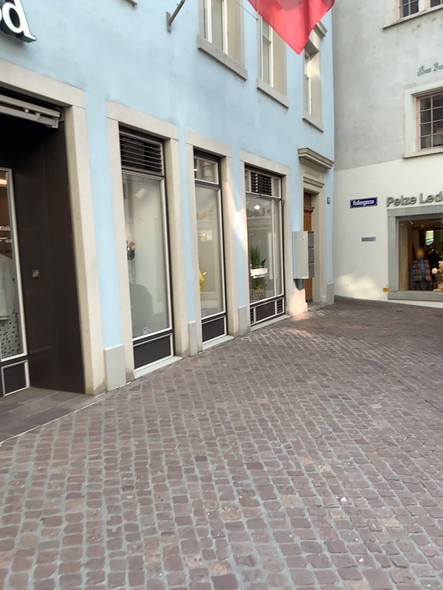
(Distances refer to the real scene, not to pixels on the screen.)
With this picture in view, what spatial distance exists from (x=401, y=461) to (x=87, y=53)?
14.0ft

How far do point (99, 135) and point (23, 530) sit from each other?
350 centimetres

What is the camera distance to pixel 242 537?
2377 millimetres

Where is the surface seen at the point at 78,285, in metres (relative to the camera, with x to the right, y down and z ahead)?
(-1.31, -0.07, 4.47)

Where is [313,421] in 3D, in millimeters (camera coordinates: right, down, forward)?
(736, 1036, 3955)

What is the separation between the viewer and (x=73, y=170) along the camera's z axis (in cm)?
439

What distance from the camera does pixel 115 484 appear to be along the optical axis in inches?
112

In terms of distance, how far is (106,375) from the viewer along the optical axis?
15.5 feet

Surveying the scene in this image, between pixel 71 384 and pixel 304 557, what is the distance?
300cm

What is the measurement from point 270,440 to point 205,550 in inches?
53.7

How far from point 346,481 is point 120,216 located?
325cm

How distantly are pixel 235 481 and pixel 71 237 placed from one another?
267 cm

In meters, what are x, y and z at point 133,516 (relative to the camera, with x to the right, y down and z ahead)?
(-0.45, 1.14, 2.51)

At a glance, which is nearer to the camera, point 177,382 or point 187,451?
point 187,451

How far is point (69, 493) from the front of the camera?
272 centimetres

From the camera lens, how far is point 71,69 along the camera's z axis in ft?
14.1

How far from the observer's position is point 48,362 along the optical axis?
473 cm

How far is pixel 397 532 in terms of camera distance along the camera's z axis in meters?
2.48

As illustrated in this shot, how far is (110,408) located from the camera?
4.18m
